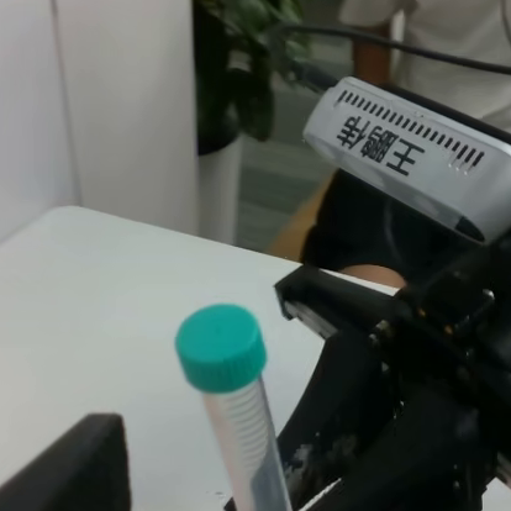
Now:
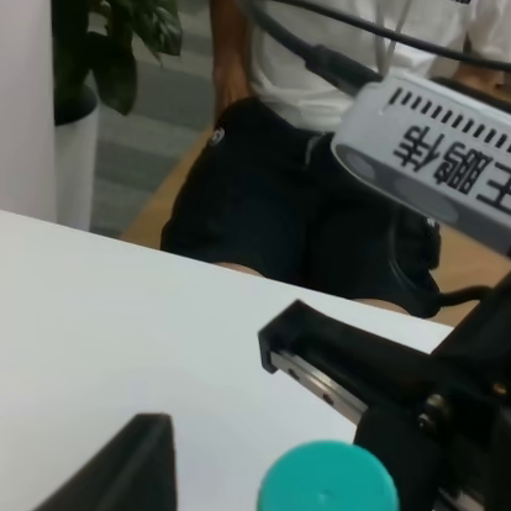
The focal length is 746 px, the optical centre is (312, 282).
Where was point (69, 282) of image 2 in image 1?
[190, 278]
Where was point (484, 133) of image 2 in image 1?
[395, 119]
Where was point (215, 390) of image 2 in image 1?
[303, 369]
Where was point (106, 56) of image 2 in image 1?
[245, 89]
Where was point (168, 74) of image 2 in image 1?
[311, 104]
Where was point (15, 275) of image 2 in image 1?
[147, 273]
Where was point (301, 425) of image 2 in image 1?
hidden
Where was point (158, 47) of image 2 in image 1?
[290, 78]
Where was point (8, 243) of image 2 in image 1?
[143, 248]
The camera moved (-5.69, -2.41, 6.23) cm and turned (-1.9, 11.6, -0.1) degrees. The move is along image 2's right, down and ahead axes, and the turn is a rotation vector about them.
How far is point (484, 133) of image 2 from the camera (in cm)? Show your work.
Match in image 1: (395, 119)
Lens distortion: small
With the camera's turn undone = (395, 119) rotated by (1.9, -11.6, 0.1) degrees = (244, 93)
Disparity in x = 244 − 484 = -240 px
Pixels from centre = 244 − 312 = -68 px
Depth = (focal length × move right − pixels from centre × move ahead) ÷ disparity = (746 × (-5.69) − (-68) × 6.23) ÷ (-240) = (-4244.74 − (-423.64)) ÷ (-240) = -3821.1 ÷ (-240) = 15.9 cm
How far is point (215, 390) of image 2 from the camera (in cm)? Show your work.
Match in image 1: (303, 369)
Lens distortion: small
With the camera's turn undone = (303, 369) rotated by (1.9, -11.6, 0.1) degrees = (150, 346)
Disparity in x = 150 − 215 = -65 px
Pixels from centre = 150 − 312 = -162 px
Depth = (focal length × move right − pixels from centre × move ahead) ÷ disparity = (746 × (-5.69) − (-162) × 6.23) ÷ (-65) = (-4244.74 − (-1009.26)) ÷ (-65) = -3235.48 ÷ (-65) = 49.8 cm
